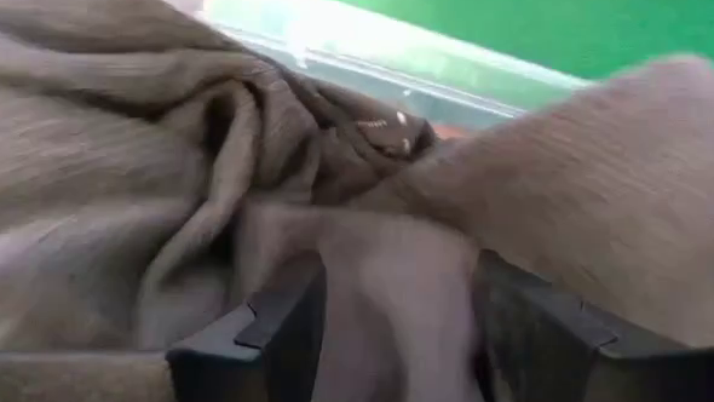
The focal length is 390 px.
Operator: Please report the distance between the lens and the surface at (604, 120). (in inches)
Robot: 4.5 inches
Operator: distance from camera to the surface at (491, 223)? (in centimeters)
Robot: 12.2 centimeters
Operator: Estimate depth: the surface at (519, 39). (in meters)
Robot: 0.229 meters
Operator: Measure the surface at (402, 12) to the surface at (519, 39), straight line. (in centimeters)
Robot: 7.1 centimeters
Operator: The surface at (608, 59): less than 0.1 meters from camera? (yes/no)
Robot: No
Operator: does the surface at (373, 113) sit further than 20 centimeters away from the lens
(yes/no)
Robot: No
